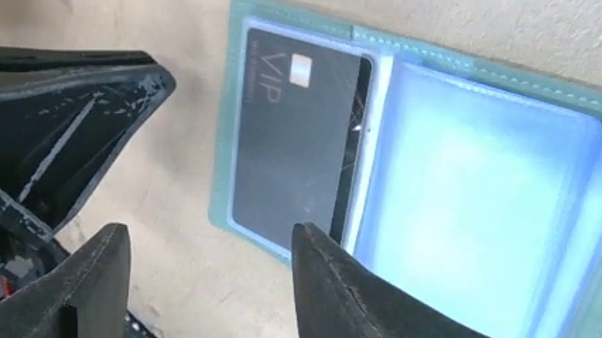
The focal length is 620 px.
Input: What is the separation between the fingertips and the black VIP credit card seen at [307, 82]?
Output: 9.3 centimeters.
